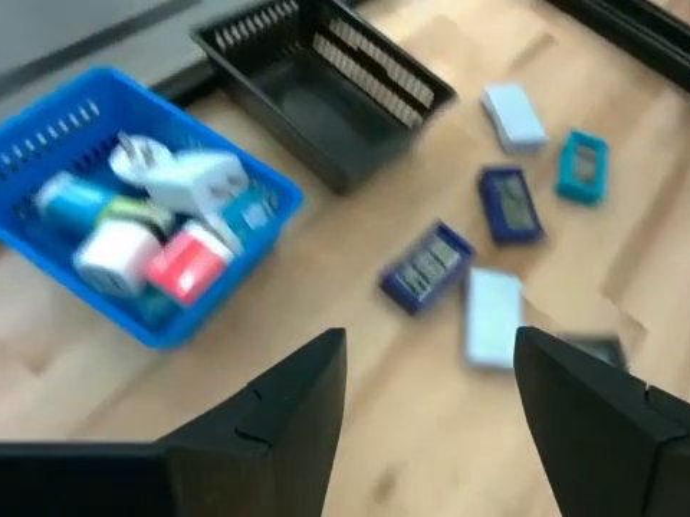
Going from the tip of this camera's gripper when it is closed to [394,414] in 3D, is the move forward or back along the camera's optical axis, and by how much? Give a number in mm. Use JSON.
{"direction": "forward", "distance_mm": 156}

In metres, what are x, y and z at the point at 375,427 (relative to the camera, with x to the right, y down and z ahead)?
(0.018, 0.095, 0.260)

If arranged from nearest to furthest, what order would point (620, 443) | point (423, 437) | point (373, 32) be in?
point (620, 443)
point (423, 437)
point (373, 32)

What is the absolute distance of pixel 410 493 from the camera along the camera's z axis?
0.806ft

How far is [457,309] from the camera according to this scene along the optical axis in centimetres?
29.8

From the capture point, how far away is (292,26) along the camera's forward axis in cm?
36.9

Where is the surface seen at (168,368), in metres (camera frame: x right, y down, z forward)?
(-0.096, 0.061, 0.266)

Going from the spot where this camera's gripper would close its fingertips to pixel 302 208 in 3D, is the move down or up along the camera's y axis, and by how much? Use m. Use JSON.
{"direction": "up", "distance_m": 0.054}

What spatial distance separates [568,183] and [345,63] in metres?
0.199

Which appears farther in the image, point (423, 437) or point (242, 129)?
point (242, 129)

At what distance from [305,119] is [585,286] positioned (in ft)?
0.792

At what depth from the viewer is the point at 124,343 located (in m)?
0.270

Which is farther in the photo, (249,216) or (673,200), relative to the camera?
(673,200)

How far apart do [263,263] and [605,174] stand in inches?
11.36

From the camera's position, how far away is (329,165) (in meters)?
0.298

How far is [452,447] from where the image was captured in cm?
25.8

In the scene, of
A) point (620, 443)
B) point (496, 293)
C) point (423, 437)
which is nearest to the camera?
point (620, 443)

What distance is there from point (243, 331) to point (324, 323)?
47 millimetres

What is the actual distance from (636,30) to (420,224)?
0.339 m

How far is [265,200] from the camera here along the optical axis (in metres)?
0.274

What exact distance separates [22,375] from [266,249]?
14.3 cm

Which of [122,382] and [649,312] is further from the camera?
[649,312]

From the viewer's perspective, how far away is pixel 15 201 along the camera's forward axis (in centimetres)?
28.4

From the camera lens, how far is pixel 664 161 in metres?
0.386

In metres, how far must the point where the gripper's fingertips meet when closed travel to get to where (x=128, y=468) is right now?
0.081

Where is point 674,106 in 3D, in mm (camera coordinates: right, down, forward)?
(321, -148, 421)

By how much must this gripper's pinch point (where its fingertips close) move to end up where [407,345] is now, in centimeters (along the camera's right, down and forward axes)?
(1.8, 3.3, 17.6)
